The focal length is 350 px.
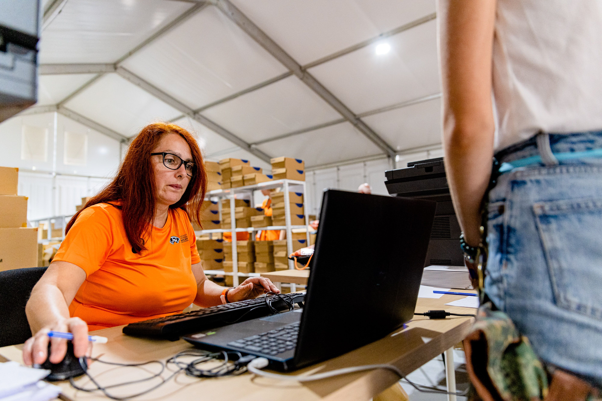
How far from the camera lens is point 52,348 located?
0.56 metres

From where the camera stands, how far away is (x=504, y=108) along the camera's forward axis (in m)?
0.51

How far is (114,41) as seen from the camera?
6.12 meters

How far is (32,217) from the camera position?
8305 millimetres

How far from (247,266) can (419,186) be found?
3585 millimetres

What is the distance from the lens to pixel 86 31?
5590mm

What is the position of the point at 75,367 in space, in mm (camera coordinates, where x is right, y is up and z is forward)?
(-362, -269, 566)

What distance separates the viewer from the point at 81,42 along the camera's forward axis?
19.4ft

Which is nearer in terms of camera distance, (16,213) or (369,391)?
(369,391)

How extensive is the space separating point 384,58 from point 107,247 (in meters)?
5.52

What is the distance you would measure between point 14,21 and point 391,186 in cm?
150

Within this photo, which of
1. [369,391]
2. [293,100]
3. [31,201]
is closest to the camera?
[369,391]

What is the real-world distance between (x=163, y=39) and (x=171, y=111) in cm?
228

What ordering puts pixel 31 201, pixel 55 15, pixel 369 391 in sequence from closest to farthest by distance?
1. pixel 369 391
2. pixel 55 15
3. pixel 31 201

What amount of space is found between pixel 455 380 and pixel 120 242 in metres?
2.08

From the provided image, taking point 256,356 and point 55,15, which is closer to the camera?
point 256,356

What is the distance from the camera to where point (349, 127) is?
7.60m

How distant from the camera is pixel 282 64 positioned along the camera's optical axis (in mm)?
6082

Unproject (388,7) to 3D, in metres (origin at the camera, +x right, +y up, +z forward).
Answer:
(1.17, 2.59, 4.71)

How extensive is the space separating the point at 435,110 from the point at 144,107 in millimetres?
6382

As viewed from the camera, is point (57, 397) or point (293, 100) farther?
point (293, 100)

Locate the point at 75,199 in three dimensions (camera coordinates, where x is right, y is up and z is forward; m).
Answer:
(-5.77, 0.03, 9.00)

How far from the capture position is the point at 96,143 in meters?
9.37
